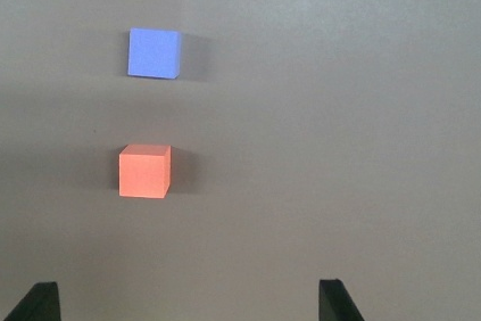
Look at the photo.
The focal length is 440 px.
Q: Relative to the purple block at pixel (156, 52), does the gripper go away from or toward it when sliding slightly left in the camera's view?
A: toward
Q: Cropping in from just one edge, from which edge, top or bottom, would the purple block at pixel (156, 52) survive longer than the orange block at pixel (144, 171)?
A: bottom
